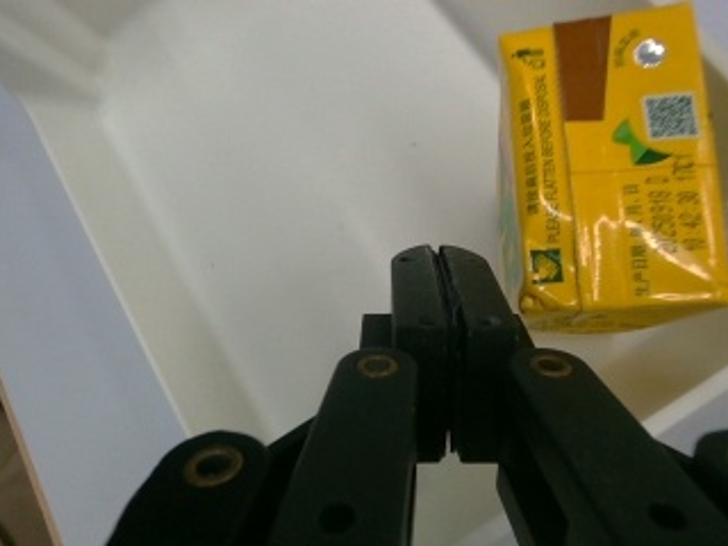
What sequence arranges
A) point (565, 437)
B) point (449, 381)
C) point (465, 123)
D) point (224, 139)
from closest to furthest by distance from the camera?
point (565, 437)
point (449, 381)
point (465, 123)
point (224, 139)

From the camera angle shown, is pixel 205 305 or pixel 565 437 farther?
pixel 205 305

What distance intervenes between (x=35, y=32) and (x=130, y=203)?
0.086m

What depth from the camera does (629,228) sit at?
0.289ft

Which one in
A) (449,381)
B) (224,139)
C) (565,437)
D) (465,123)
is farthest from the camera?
(224,139)

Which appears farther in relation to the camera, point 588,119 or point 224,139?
point 224,139

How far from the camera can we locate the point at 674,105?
9.0 cm

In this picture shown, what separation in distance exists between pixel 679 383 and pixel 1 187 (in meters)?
0.327

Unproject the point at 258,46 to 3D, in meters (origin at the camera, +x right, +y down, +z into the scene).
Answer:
(-0.052, -0.113, 0.251)

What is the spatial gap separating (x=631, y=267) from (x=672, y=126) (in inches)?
1.13

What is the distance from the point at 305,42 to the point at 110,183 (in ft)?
0.382

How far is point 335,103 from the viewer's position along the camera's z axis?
0.234m

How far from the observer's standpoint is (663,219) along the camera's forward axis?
0.087 metres

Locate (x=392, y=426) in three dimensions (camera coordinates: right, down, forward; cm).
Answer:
(0.4, 1.9, 6.1)

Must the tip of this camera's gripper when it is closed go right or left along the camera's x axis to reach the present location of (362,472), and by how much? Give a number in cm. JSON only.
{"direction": "left", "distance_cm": 1.9}

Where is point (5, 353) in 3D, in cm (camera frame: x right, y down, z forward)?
(-17.9, 4.1, 26.3)

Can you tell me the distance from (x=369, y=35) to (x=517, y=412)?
0.214 m

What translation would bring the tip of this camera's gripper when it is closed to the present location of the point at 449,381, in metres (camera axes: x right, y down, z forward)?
(-0.005, 0.011, -0.032)

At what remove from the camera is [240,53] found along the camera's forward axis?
253mm

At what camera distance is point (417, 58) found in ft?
0.744

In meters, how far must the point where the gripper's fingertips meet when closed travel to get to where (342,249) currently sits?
0.114

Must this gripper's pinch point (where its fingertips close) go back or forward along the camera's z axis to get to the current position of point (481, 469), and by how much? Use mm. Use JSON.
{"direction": "forward", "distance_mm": 77}

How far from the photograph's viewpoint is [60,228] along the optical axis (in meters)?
0.266

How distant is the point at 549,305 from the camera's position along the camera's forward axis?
0.079 meters

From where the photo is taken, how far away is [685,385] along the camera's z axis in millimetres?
114

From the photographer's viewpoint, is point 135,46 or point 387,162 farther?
point 135,46

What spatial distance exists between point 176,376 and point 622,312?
0.573 feet
